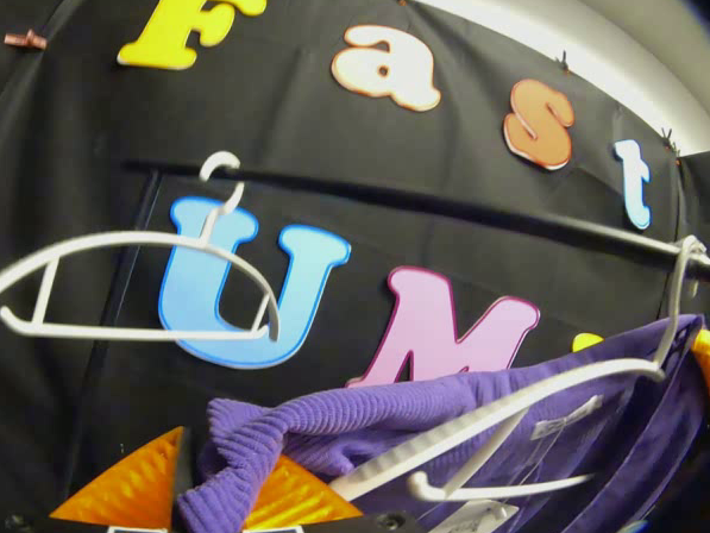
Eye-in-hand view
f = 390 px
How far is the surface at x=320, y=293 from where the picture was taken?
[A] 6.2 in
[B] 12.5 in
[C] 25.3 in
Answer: C
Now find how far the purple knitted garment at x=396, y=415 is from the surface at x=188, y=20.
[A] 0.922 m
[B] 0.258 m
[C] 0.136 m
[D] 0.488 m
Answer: A
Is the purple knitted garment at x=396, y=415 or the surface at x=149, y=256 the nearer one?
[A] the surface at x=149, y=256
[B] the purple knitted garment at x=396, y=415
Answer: B
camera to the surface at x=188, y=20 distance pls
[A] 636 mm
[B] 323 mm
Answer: A
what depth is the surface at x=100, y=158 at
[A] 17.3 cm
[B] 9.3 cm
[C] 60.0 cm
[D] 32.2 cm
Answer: C
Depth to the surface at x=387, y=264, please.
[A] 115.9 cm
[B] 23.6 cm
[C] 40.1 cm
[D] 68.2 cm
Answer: D
